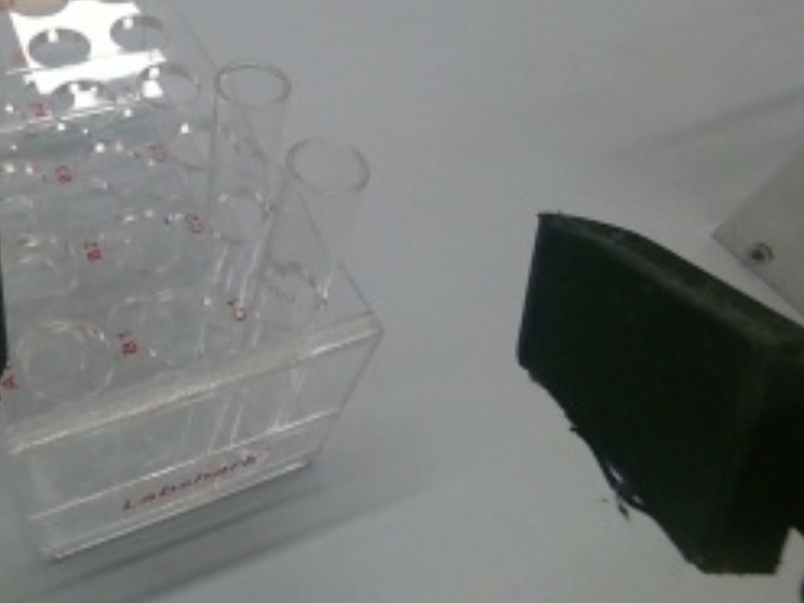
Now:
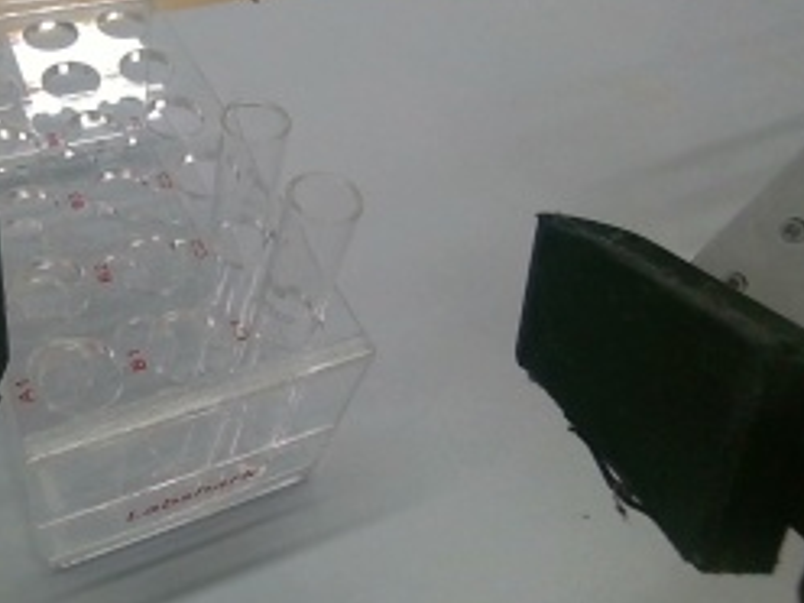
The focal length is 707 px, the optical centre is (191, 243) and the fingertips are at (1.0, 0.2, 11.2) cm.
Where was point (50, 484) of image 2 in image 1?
[41, 474]
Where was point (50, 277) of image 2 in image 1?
[38, 256]
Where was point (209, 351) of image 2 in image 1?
[208, 332]
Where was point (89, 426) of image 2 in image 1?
[79, 413]
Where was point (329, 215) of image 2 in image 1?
[332, 185]
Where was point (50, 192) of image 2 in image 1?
[37, 167]
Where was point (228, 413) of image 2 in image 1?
[227, 397]
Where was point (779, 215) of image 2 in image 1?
out of view
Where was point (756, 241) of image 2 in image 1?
[784, 211]
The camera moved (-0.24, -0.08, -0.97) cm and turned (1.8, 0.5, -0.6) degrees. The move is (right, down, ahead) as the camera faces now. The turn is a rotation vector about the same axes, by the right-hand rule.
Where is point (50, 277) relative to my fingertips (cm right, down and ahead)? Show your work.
Same point in image 1: (38, 256)
Lens distortion: small
With the camera's turn undone = (38, 256) rotated by (-1.8, -0.5, 0.6) degrees = (31, 277)
Parallax in x = 31 − 50 = -19 px
Pixels from centre = 31 − 191 = -160 px
Depth = (focal length × move right − pixels from centre × move ahead) ÷ parallax = (707 × (-0.24) − (-160) × (-0.97)) ÷ (-19) = (-169.68 − 155.2) ÷ (-19) = -324.88 ÷ (-19) = 17.1 cm
Right of the camera = (x − centre x) × depth ÷ focal length = (50 − 191) × 17.1 ÷ 707 = -3.4 cm
Down from the camera = (y − centre y) × depth ÷ focal length = (277 − 243) × 17.1 ÷ 707 = 0.8 cm
Offset = (right, down, depth) − fingertips = (-3.4, 0.8, 17.1) − (1.0, 0.2, 11.2) = (-4.4, 0.6, 5.9) cm
Is that point where the fingertips would close? no
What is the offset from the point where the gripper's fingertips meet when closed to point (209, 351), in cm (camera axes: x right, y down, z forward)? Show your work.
Same point in image 1: (208, 332)
Lens distortion: small
With the camera's turn undone = (208, 332) rotated by (-1.8, -0.5, 0.6) degrees = (201, 355)
Parallax in x = 201 − 209 = -8 px, too small to triangulate
Depth ≈ 15.4 cm
Right of the camera = (x − centre x) × depth ÷ focal length = (209 − 191) × 15.4 ÷ 707 = 0.4 cm
Down from the camera = (y − centre y) × depth ÷ focal length = (351 − 243) × 15.4 ÷ 707 = 2.4 cm
Offset = (right, down, depth) − fingertips = (0.4, 2.4, 15.4) − (1.0, 0.2, 11.2) = (-0.6, 2.2, 4.2) cm
Is that point where the fingertips would close? no
